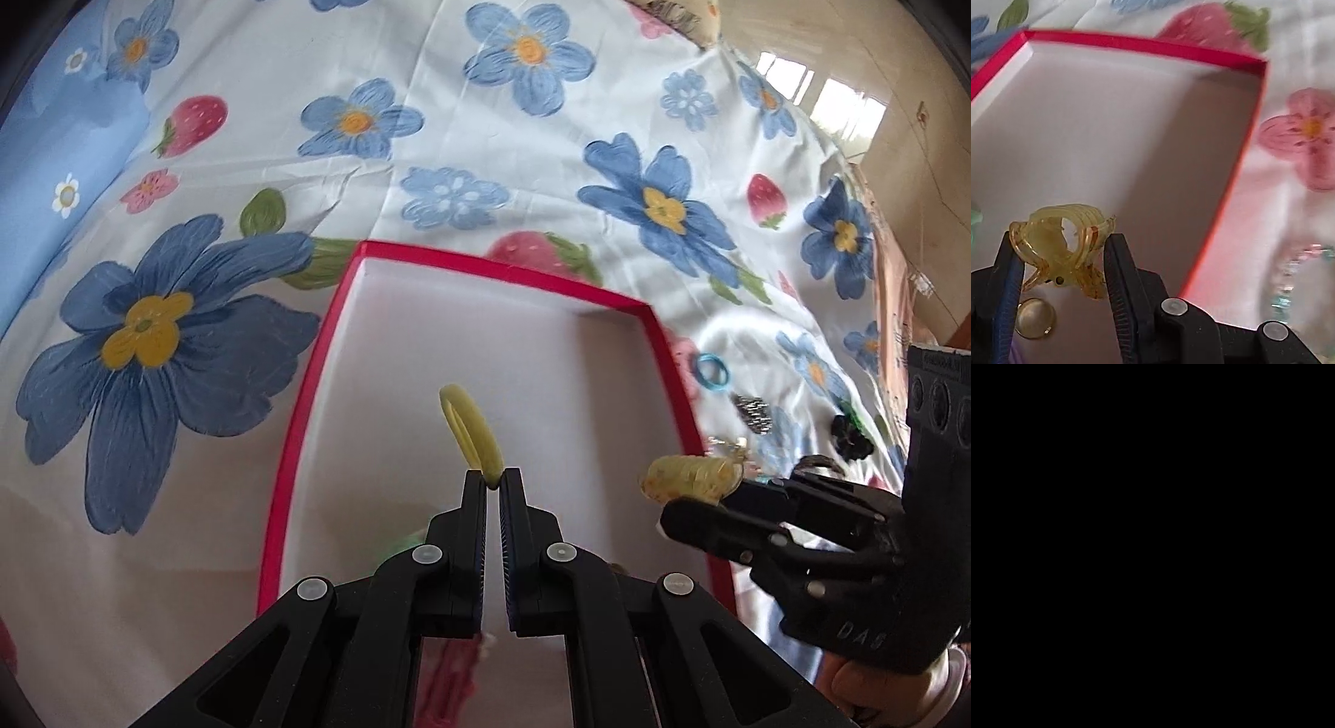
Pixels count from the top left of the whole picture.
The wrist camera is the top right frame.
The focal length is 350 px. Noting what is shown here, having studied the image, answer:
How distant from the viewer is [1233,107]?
8.33 inches

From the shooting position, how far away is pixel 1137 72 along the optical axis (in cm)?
24.4

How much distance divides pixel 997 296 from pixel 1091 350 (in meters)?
0.09

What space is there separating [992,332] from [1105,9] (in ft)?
1.20

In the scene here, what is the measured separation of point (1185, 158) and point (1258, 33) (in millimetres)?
148

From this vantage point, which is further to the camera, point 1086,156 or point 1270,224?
point 1086,156

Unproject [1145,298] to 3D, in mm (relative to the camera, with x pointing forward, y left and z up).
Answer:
(85, 1, -29)

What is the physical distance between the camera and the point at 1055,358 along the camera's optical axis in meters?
0.15

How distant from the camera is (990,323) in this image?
67 mm

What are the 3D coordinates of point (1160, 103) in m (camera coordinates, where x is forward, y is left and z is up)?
(0.227, -0.006, 0.052)

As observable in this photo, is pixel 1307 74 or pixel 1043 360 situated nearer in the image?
pixel 1043 360

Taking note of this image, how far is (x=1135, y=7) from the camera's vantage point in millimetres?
339

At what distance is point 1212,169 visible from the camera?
19.4 centimetres

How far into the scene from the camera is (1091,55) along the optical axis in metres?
0.26

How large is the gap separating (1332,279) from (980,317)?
162 mm

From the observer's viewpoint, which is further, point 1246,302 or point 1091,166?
point 1091,166

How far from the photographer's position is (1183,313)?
0.259ft
